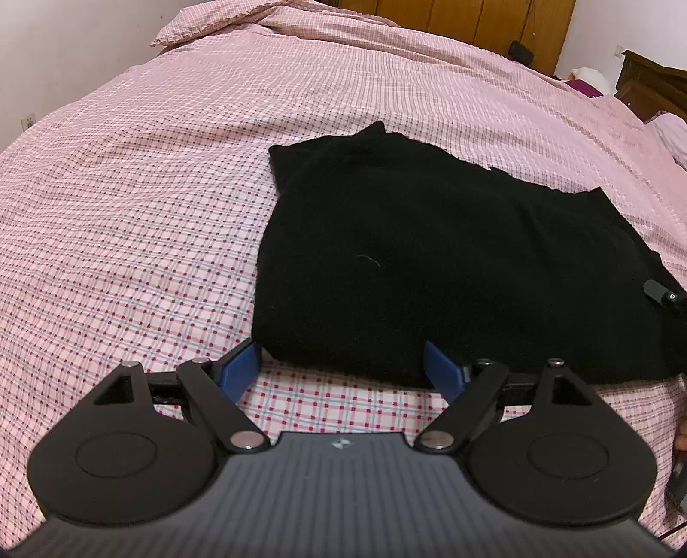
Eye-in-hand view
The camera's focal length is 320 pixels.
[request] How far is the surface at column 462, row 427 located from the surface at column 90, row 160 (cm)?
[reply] around 37.4cm
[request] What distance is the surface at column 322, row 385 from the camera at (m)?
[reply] around 0.148m
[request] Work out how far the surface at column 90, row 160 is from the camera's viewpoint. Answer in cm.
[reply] around 24.4cm
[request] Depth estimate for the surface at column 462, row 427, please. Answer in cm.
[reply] around 6.5cm
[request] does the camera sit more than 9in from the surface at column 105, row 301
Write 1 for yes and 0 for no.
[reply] 0
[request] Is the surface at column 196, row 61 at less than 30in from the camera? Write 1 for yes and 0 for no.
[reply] 1
